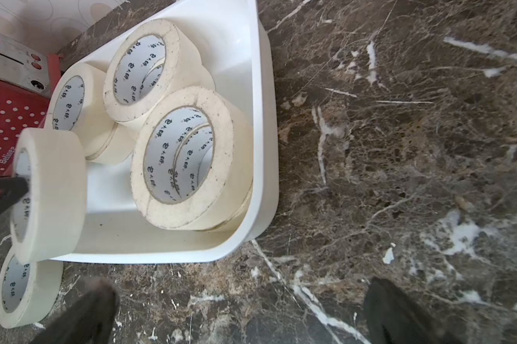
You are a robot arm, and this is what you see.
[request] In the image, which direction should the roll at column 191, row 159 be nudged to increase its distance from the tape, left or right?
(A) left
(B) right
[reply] (B)
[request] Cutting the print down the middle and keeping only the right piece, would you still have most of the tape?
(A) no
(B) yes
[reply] (A)
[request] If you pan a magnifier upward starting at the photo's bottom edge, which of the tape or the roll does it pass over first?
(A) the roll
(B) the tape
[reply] (B)
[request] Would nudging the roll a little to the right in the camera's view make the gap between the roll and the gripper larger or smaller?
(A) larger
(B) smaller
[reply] (B)
